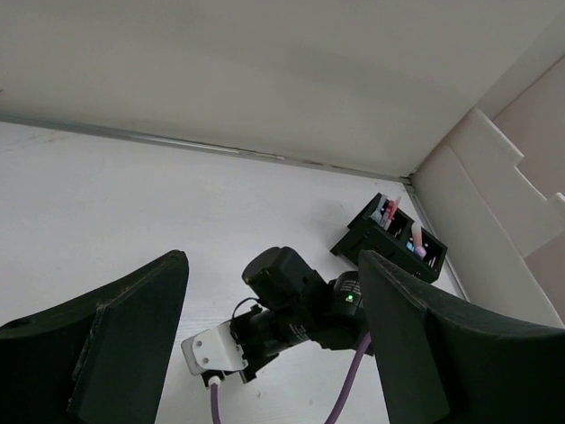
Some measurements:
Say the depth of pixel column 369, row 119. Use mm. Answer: The depth is 879 mm.
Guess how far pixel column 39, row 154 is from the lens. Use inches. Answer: 24.8 in.
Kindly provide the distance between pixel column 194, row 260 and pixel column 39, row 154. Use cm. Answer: That's roughly 33.8 cm.
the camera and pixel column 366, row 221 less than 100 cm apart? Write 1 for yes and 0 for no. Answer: 1
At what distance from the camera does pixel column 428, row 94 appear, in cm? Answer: Maybe 85.4 cm.
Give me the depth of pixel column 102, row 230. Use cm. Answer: 59.4 cm.
